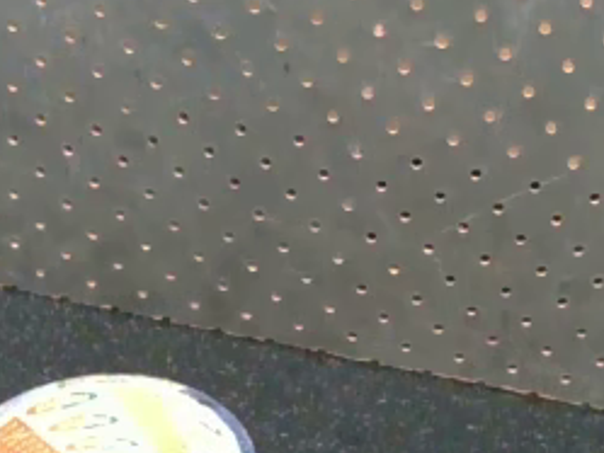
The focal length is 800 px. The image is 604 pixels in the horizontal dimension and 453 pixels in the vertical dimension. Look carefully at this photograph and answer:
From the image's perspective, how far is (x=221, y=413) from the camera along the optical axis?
0.265 m

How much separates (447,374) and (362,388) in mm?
44

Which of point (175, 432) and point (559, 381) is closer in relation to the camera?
point (175, 432)

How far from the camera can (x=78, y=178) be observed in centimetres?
37.1

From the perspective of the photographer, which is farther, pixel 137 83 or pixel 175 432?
pixel 137 83

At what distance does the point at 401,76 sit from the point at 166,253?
0.451 ft

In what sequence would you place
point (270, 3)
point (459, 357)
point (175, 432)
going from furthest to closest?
point (459, 357), point (270, 3), point (175, 432)

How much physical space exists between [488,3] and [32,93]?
0.199 meters

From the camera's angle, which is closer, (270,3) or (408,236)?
(270,3)

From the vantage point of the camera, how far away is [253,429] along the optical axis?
13.05 inches

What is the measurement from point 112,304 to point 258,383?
3.42 inches

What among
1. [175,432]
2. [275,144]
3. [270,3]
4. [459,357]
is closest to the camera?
[175,432]

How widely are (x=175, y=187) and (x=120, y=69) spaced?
0.184ft

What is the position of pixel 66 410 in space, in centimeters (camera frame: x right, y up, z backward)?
(-7.9, -6.2, -27.0)

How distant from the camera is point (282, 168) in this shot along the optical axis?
1.152 ft

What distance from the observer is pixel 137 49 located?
34.4 centimetres

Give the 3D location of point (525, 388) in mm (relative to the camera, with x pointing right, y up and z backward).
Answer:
(107, -78, -370)

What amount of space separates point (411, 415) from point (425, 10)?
173 mm

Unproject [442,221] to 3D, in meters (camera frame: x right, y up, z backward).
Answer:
(0.062, 0.002, -0.347)

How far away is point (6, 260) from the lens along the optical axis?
395 millimetres

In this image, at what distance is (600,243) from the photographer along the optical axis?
1.108ft

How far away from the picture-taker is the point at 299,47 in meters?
0.331

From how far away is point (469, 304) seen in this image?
0.359 metres
